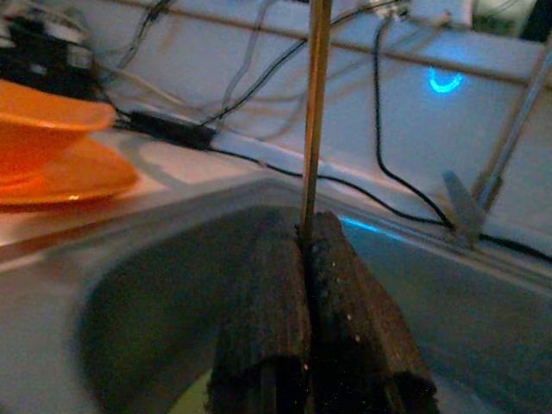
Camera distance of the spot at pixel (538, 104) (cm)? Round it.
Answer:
40 cm
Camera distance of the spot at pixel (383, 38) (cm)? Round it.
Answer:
42 cm
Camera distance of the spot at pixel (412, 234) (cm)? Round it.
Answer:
41 cm
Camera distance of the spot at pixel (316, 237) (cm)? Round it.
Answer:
8 cm
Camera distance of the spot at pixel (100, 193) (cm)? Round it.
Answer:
26 cm
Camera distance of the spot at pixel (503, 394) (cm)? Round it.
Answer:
37 cm
